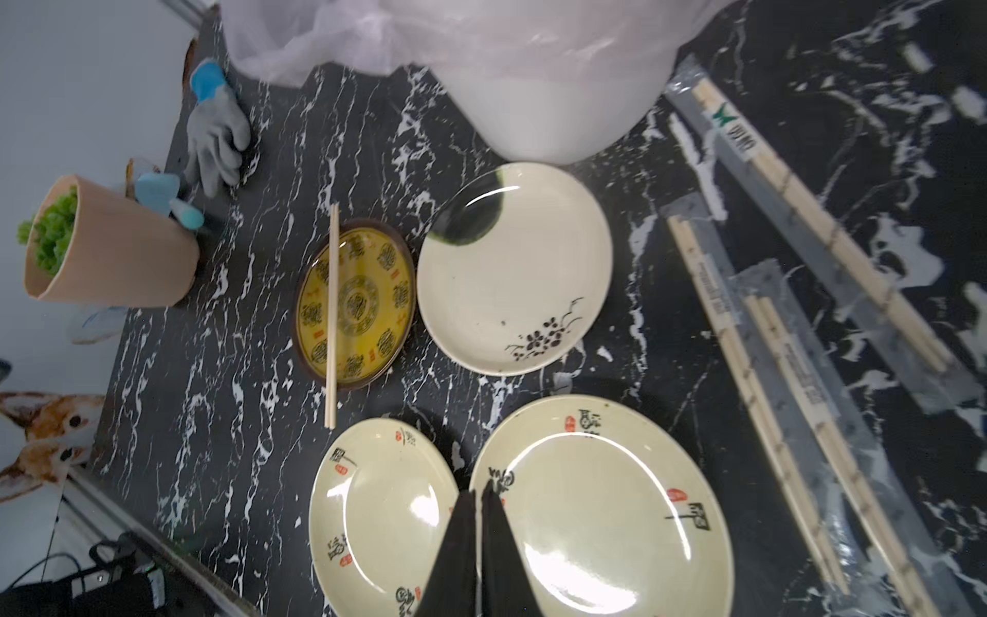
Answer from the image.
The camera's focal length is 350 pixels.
My camera shows the stick at (334, 217); should I move up or down in this frame to point straight at it?

up

so is the stick at (334, 217) left of the tool tip or what
True or false?

True.

What's the lateral misalignment of the yellow plate at (375, 258) relative to the jaws? [cm]

left 10.6

Looking at the image, how far left or right of the fingertips is the cream plate at (611, 508)? [cm]

right 7.7

What's the remaining forward stroke to the cream plate at (611, 508)? [cm]

8.1

Forward gap along the tool axis between gripper tips and the stick at (334, 217)? [cm]

27.5

